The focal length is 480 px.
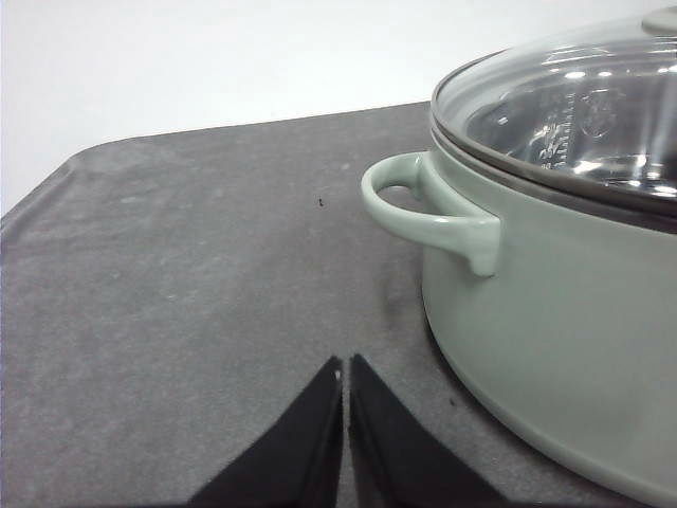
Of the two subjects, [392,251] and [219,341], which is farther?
[392,251]

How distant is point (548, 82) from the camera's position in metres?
0.297

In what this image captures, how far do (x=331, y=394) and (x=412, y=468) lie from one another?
0.031 meters

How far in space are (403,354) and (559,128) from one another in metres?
0.175

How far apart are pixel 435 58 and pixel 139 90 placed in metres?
0.433

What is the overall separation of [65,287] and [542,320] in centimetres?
38.0

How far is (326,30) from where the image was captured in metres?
0.673

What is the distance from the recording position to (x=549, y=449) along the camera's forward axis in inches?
8.26

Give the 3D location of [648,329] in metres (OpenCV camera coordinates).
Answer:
(0.090, 0.023, 0.147)

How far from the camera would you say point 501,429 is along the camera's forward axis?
0.243m

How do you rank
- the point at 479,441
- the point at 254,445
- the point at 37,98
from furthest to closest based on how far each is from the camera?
the point at 37,98 > the point at 479,441 > the point at 254,445

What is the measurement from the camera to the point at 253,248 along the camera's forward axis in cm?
42.3

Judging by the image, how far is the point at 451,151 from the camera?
0.655ft

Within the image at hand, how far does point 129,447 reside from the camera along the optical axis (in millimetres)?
259

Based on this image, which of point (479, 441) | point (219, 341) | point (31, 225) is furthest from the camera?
point (31, 225)

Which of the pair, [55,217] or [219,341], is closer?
[219,341]

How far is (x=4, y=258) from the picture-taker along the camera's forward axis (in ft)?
1.493

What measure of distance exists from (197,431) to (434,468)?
220 mm

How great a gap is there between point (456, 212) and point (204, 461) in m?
0.179

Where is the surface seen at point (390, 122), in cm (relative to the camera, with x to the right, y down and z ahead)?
(5.4, -18.4, 67.4)

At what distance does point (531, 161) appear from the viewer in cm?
30.6

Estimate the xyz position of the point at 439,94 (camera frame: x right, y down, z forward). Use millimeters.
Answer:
(45, -81, 246)

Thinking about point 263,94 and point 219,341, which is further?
point 263,94
